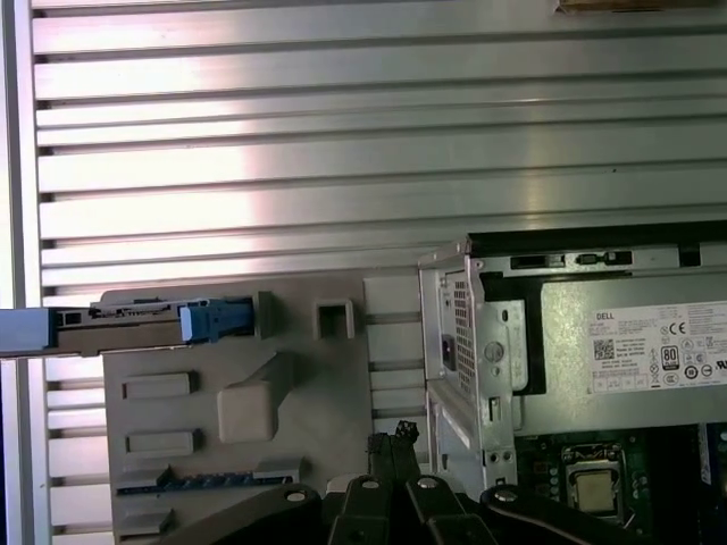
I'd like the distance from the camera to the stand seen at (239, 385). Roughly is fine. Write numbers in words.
twenty-four centimetres
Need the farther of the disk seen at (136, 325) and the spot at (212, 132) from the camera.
the spot at (212, 132)
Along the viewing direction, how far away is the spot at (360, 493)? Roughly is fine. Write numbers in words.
eleven centimetres
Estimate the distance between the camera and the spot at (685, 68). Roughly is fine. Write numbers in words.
thirty-nine centimetres
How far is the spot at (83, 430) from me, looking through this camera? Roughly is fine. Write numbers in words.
thirty-seven centimetres
